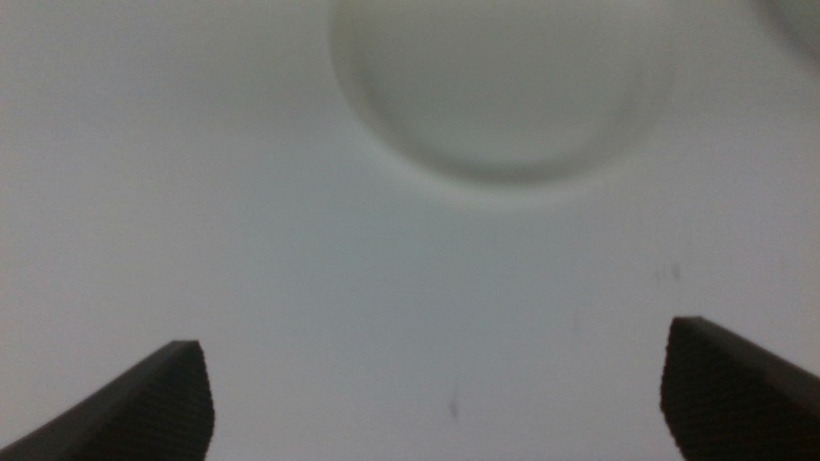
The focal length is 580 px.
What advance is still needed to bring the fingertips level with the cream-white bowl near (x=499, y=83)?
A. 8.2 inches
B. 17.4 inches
A
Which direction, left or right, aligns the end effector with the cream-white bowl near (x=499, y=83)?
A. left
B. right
B
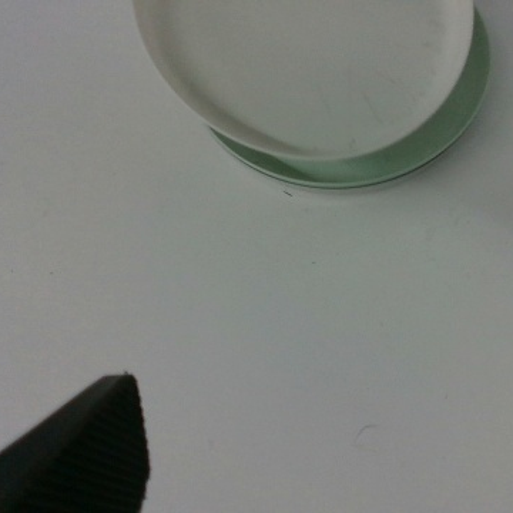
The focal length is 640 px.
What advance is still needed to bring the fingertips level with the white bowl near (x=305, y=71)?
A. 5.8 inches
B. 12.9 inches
B
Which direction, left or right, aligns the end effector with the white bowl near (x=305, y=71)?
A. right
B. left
B
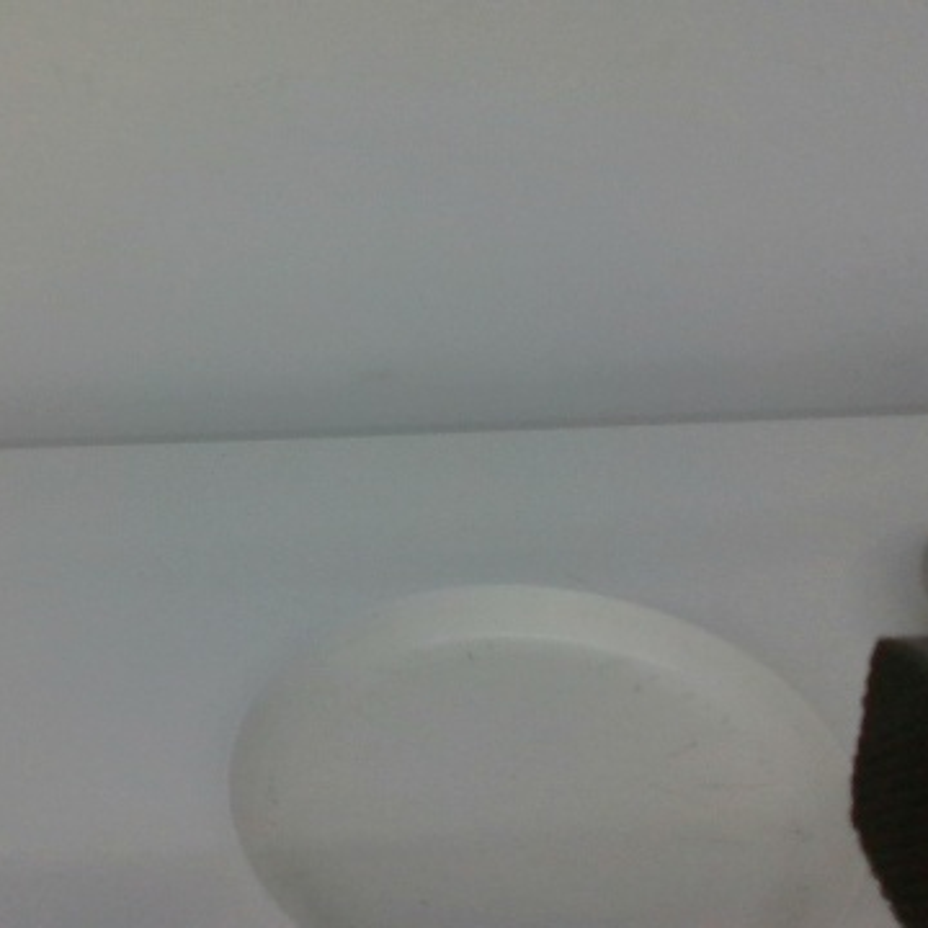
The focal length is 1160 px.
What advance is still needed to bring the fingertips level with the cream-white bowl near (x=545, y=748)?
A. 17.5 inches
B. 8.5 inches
B
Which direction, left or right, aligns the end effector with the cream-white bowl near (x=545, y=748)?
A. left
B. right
B
